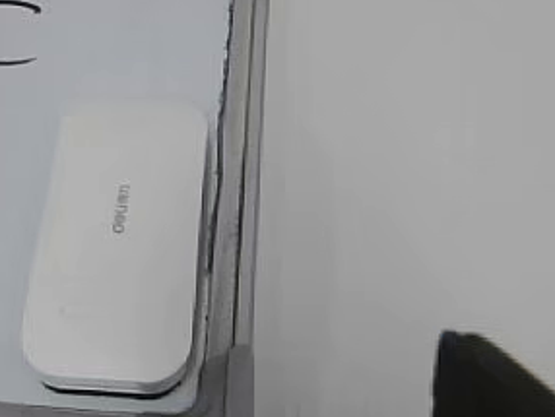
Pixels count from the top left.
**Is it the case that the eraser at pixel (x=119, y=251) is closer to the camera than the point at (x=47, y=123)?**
yes

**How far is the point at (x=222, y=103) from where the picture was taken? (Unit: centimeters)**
It's roughly 42.7 cm from the lens.

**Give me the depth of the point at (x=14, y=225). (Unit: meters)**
It's 0.383 m away.

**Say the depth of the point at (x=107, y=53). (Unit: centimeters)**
Depth: 44.4 cm.

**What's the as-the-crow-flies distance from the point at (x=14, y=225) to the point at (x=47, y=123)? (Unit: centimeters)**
That's roughly 5.7 cm.

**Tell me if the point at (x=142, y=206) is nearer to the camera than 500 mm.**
yes

